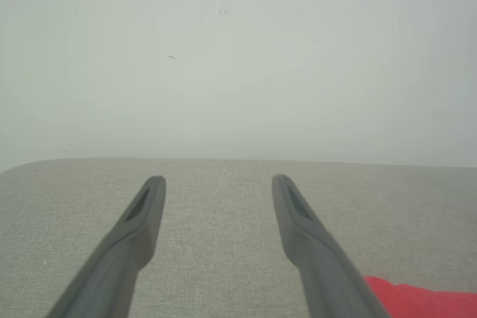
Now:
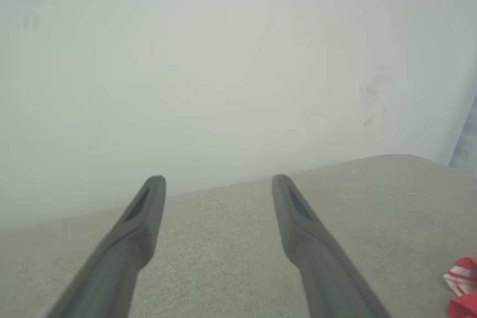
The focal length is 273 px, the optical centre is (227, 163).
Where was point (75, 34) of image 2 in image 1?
[252, 22]
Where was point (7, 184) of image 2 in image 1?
[179, 129]
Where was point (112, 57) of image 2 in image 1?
[274, 42]
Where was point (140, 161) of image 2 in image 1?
[273, 130]
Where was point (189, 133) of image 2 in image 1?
[318, 112]
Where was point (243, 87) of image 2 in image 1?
[376, 79]
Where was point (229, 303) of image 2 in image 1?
[357, 228]
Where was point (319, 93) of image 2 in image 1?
[451, 94]
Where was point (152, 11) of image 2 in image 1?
[313, 7]
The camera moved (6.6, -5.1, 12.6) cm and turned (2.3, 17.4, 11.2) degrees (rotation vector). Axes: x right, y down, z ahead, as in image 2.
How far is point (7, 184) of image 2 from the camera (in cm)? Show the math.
Match in image 1: (179, 129)
Lens distortion: too large to triangulate
Depth by eye ≈ 46.4 cm
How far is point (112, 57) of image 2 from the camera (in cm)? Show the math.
Match in image 1: (274, 42)
Lens distortion: small
Corrected for the turn = (274, 42) rotated by (-2.3, -17.4, -11.2) degrees = (168, 55)
Disparity in x = 168 - 112 = 56 px
Pixels from centre = 168 - 227 = -59 px
Depth = (focal length * move right - pixels from centre * move ahead) / disparity = (273 * 6.6 - (-59) * 12.6) / 56 = (1801.8 - (-743.4)) / 56 = 2545.2 / 56 = 45.4 cm
